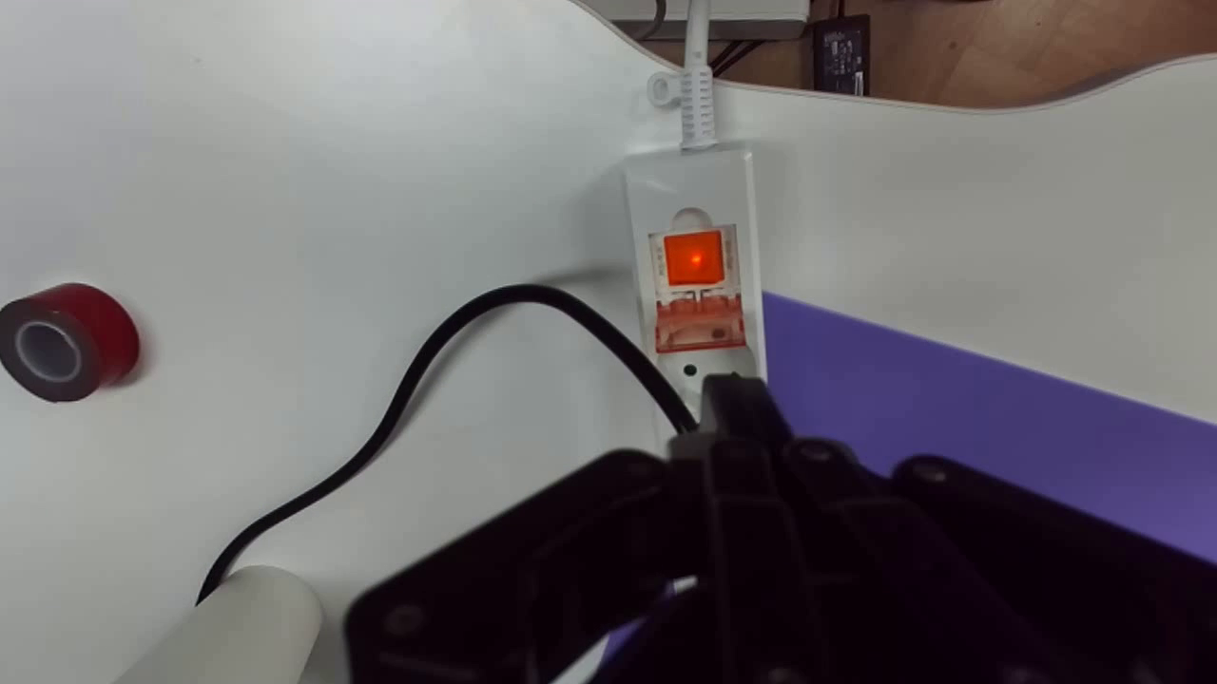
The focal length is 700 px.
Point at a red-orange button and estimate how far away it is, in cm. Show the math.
Pixel: (695, 248)
Opposite edges: (666, 261), (722, 256)
Size in pixels = sqrt((722 - 666)^2 + (261 - 256)^2) = 56 px
Physical size: about 2.1 cm
Depth = focal length * physical size / size in pixels = 700 * 2.1 / 56 = 26.2 cm
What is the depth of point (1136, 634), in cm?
9.5
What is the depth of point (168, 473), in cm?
36.9
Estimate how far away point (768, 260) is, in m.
0.30
